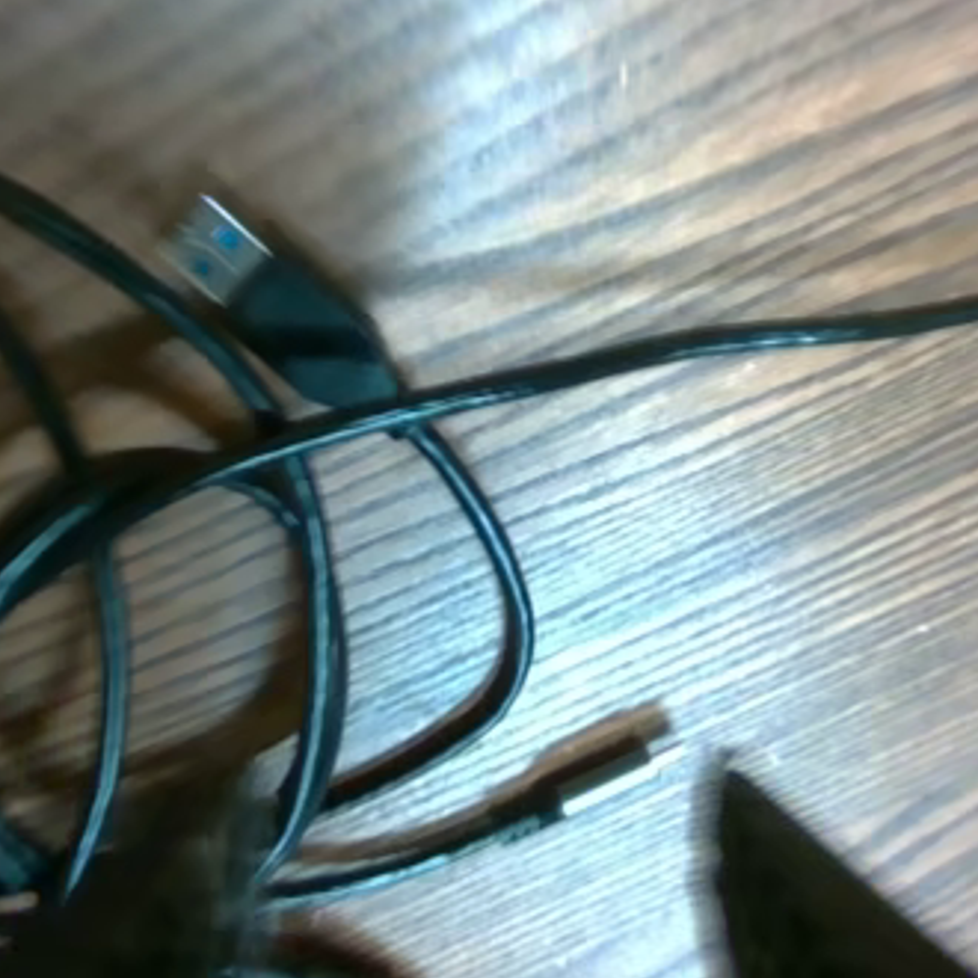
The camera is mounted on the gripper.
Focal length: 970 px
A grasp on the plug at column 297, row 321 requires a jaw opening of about 16 mm.
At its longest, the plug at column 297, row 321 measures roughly 41 mm.
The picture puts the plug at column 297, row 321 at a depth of 154 mm.
